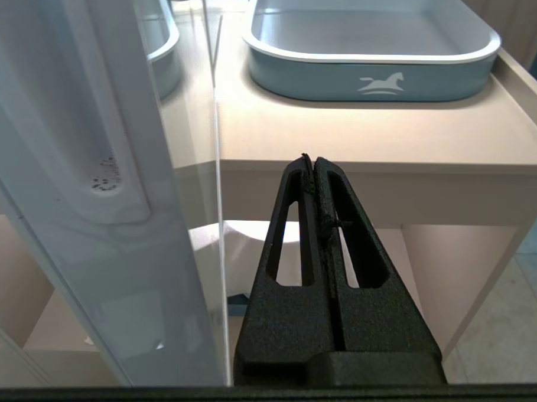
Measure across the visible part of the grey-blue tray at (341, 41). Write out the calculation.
Actual size ≈ 32.8 cm
Opposite edges: (244, 40), (501, 43)
Size in pixels = √((501 − 244)² + (43 − 40)²) = 257 px
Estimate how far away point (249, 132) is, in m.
0.440
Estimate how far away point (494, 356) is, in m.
1.171
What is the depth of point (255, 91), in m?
0.505
